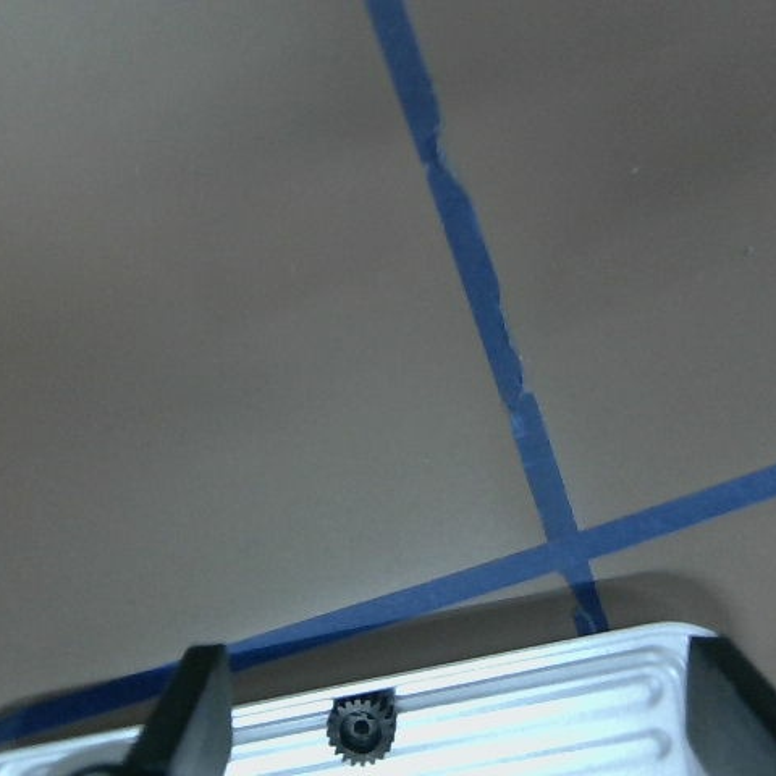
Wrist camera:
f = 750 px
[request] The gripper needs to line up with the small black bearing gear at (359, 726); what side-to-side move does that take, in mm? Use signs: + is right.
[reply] -24
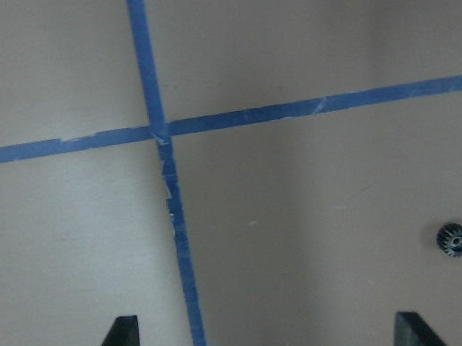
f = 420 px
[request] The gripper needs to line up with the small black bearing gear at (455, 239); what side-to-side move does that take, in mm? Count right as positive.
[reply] 146
